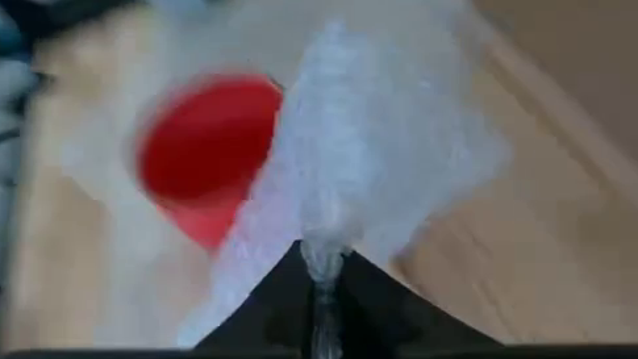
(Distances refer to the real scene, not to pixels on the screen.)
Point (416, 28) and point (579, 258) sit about 23.6 centimetres from each other.
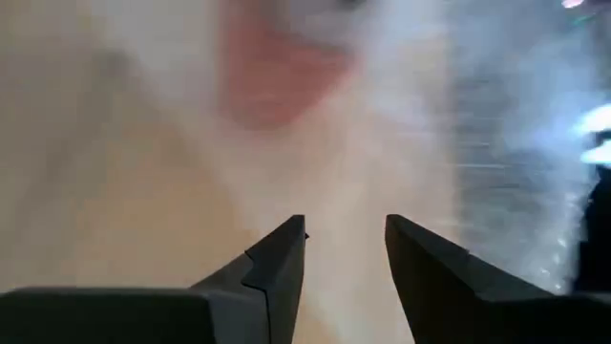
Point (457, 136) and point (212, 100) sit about 25.3 centimetres from each other.
